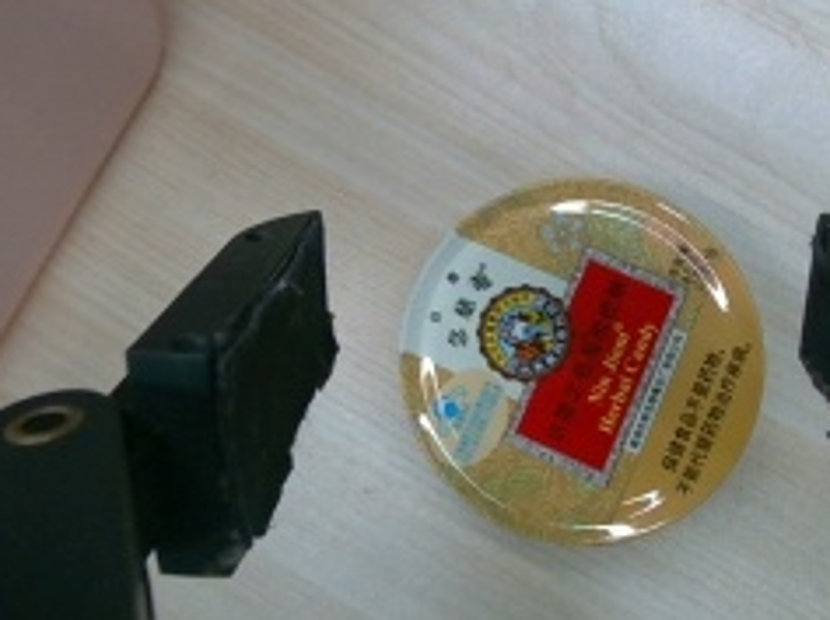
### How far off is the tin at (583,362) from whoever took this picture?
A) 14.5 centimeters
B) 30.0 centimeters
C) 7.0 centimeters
A) 14.5 centimeters

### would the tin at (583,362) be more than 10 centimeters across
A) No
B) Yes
A) No

